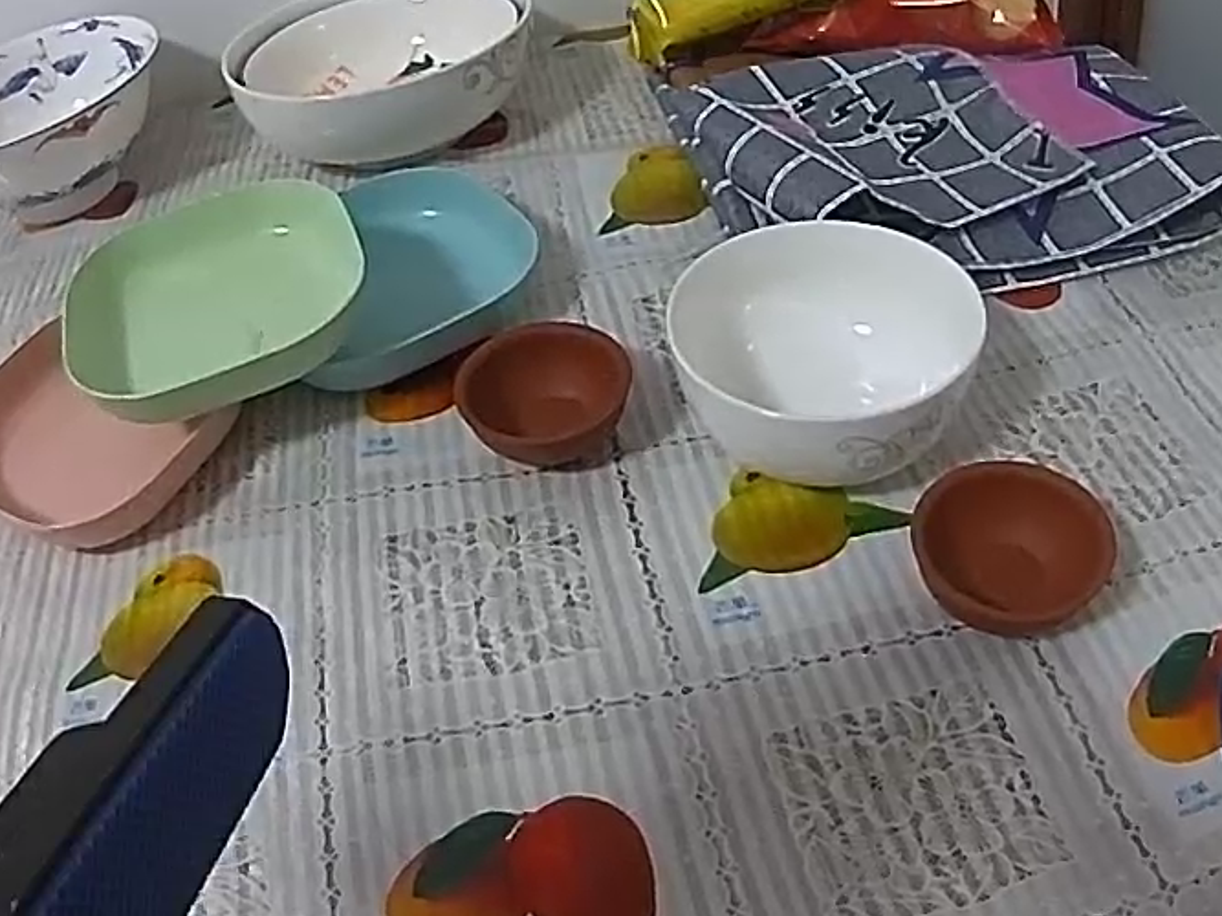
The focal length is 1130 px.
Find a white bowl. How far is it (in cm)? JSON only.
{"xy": [825, 348], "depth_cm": 47.4}
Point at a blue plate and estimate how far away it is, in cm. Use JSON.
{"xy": [449, 250], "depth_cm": 56.0}
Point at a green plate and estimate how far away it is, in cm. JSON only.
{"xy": [204, 308], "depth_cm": 48.1}
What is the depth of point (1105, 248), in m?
0.526
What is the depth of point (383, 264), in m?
0.554
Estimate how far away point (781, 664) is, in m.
0.370
